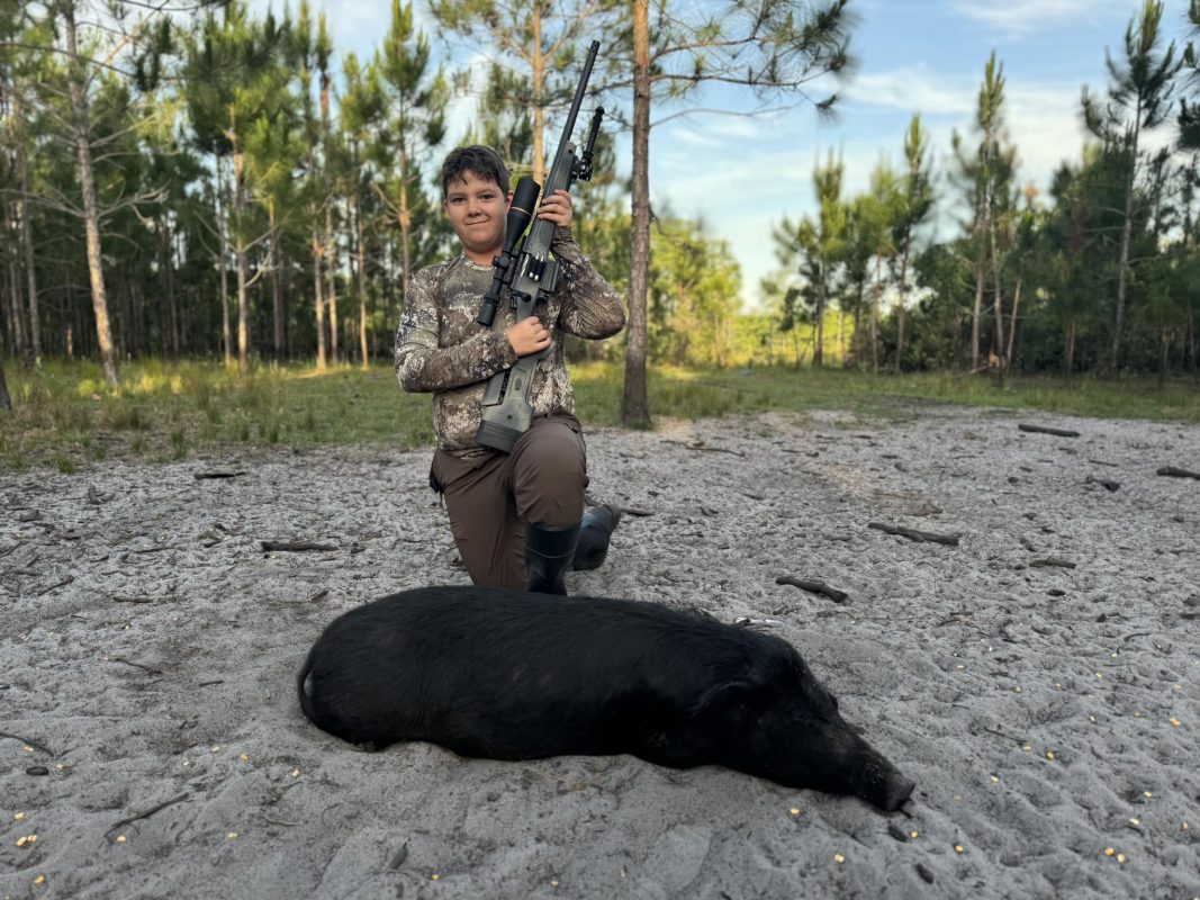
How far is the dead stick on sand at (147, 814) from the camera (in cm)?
190.6
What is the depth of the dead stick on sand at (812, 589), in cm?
388.9
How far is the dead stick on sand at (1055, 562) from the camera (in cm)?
442.6
